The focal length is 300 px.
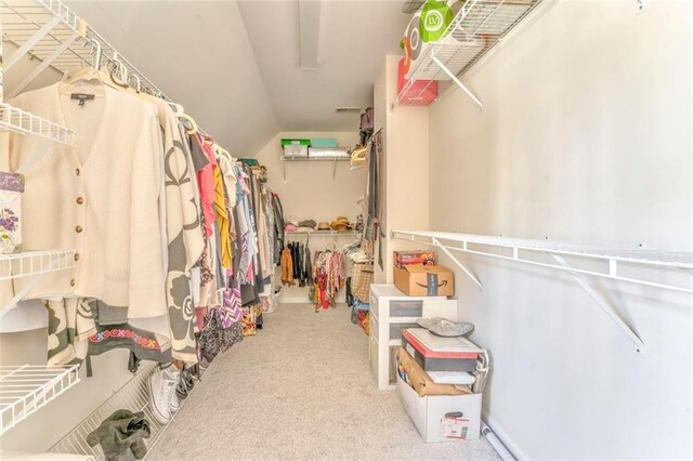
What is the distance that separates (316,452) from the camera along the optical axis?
1.55m

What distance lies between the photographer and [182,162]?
105cm

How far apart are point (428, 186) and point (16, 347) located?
255cm

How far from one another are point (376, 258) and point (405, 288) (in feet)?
2.80

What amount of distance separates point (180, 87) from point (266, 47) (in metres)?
0.74

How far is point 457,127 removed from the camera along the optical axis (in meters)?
2.04

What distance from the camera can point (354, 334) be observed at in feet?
10.4

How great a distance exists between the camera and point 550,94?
1.25 m

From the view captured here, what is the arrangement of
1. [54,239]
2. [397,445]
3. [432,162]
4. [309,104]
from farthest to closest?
[309,104] → [432,162] → [397,445] → [54,239]

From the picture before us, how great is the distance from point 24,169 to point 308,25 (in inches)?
68.1

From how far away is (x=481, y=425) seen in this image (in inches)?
65.6

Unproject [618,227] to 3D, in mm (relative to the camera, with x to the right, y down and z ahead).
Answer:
(867, -9, 966)

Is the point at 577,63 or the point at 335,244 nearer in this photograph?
the point at 577,63

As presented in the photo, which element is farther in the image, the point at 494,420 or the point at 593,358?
the point at 494,420

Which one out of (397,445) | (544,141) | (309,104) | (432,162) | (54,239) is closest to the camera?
(54,239)

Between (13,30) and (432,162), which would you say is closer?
(13,30)

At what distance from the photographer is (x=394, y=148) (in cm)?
258

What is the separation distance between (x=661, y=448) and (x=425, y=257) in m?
1.62

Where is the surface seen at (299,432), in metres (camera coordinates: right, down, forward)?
(-0.26, 1.13, 1.70)

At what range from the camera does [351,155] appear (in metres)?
3.69

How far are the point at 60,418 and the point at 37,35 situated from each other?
4.65 feet

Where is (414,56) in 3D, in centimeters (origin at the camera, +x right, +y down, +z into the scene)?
(39, -101, 177)

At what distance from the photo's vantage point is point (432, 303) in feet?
6.85
